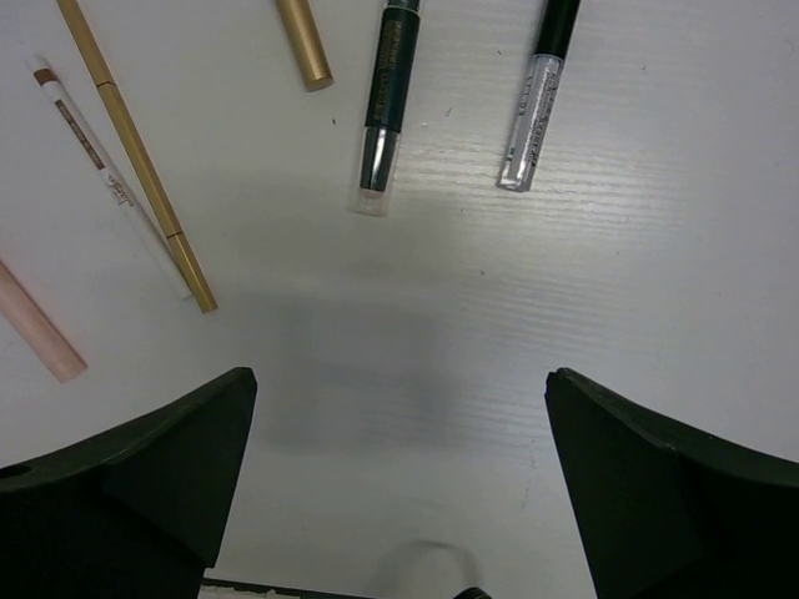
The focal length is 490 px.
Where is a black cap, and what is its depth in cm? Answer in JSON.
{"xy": [553, 43], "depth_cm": 20.2}
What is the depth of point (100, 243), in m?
0.236
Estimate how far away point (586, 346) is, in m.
0.237
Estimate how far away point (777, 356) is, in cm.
23.5
